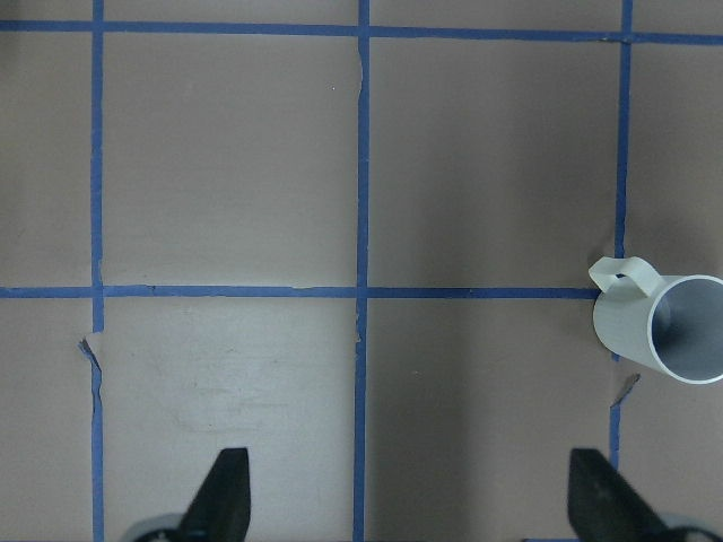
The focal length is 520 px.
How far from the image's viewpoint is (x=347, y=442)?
48.9cm

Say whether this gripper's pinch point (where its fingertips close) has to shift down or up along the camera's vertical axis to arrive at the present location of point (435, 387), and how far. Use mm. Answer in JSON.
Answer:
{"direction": "down", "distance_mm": 52}

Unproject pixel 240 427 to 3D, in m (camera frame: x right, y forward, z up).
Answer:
(-0.117, 0.485, -0.146)

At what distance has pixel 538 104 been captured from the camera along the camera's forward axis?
0.484m

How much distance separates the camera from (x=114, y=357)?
48.0 cm

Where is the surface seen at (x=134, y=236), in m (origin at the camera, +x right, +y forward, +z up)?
(-0.211, 0.477, 0.031)

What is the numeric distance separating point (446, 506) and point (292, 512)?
146 millimetres

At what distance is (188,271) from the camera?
1.573 ft

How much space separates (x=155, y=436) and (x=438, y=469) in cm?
26.6

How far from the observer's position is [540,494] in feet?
1.627

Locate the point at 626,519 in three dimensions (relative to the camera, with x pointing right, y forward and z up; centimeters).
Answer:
(5.6, 11.3, -5.4)

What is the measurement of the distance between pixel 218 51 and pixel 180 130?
0.262 ft

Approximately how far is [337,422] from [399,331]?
0.339 ft

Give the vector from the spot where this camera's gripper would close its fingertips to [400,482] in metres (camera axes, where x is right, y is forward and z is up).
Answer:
(0.020, 0.331, -0.142)

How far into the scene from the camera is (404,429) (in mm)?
490

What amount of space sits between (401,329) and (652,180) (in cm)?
27.4

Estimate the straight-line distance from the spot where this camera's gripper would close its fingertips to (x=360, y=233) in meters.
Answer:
0.336

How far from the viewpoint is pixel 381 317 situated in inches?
19.13

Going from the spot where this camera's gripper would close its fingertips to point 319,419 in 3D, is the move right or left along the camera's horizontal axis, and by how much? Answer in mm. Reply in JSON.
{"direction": "left", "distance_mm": 56}

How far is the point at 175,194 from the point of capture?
0.477 meters

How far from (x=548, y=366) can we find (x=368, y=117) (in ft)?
0.940

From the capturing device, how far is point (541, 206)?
48.7 centimetres
